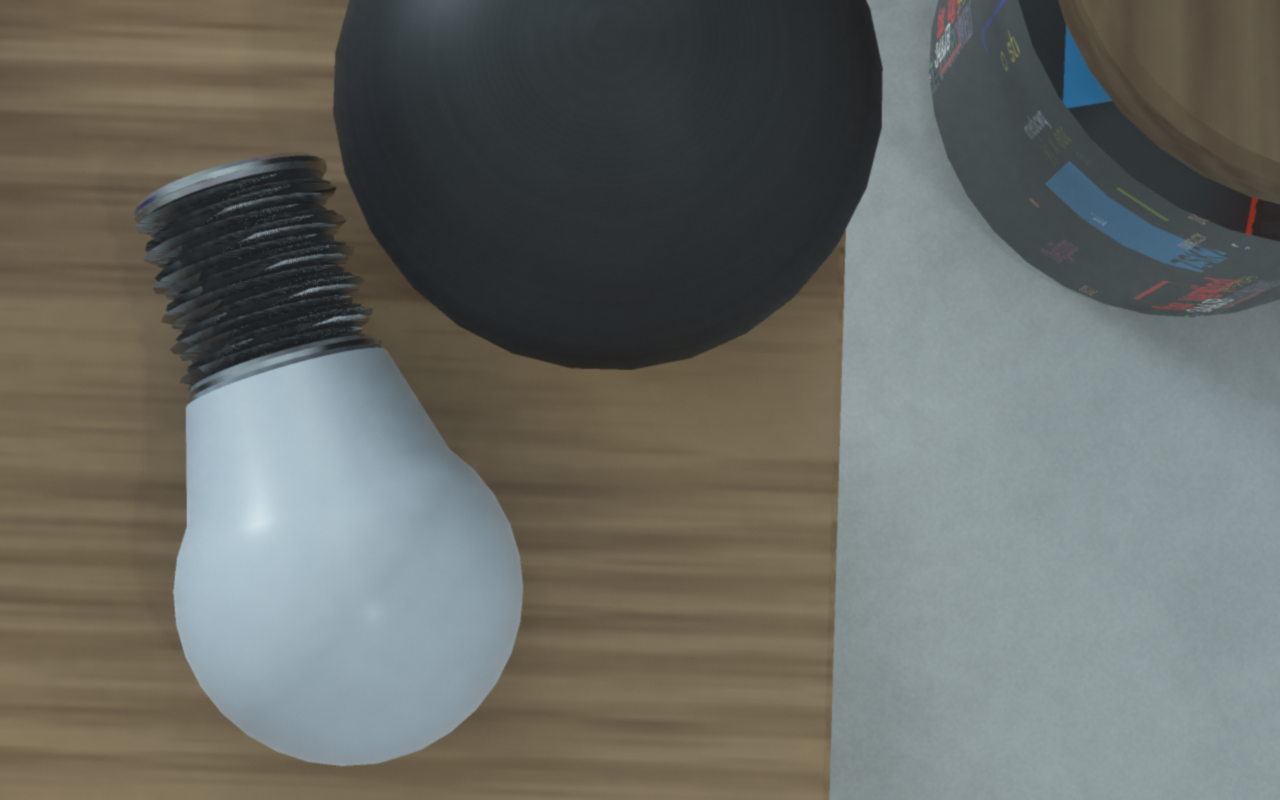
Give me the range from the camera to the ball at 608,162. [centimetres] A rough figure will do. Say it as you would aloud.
Twenty-six centimetres
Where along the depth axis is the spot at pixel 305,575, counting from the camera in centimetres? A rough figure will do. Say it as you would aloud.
Twenty-eight centimetres
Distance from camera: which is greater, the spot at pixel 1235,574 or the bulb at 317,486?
The spot at pixel 1235,574
